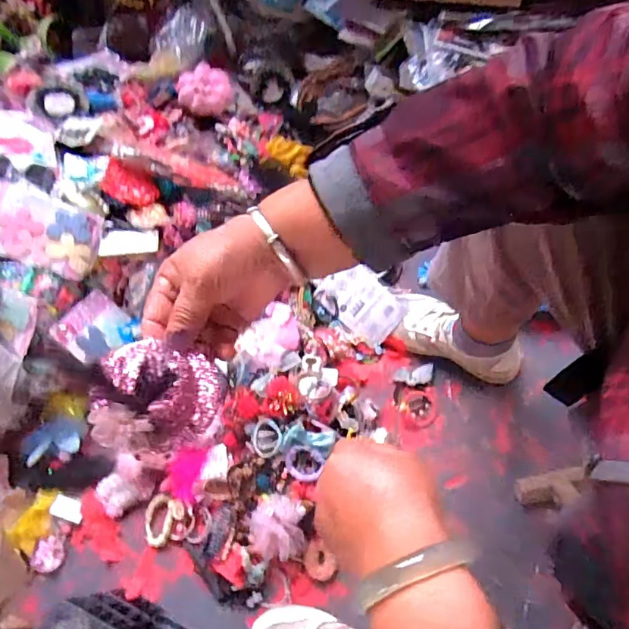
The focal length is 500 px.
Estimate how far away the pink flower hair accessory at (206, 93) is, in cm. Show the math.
Edges: (175, 90), (237, 90)
Physical span ~ 11.4 cm
Span in pixels = 237 - 175 = 62 px
Depth = focal length * physical span / span in pixels = 500 * 11.4 / 62 = 91.9 cm
